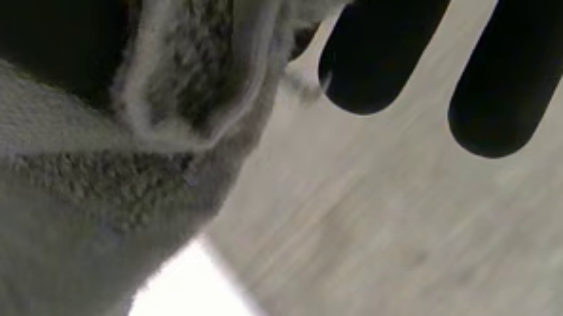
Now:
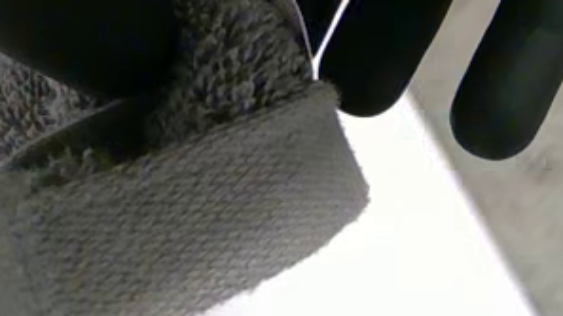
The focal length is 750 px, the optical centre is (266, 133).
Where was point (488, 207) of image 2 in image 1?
out of view
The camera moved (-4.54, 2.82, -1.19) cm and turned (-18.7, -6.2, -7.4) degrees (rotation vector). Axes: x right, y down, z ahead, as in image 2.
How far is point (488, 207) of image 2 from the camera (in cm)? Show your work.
Same point in image 1: out of view, so can't triangulate
Depth by eye: about 66.8 cm
